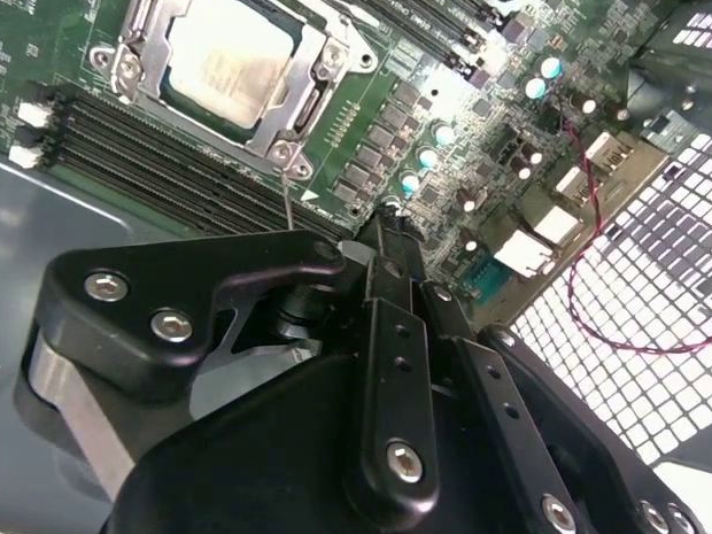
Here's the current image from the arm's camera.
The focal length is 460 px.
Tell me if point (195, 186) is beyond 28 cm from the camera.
no

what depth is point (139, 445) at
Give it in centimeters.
Looks like 6 cm.

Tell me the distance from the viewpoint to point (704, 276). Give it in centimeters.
Roughly 14 cm.

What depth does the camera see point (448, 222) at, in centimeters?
The depth is 23 cm.

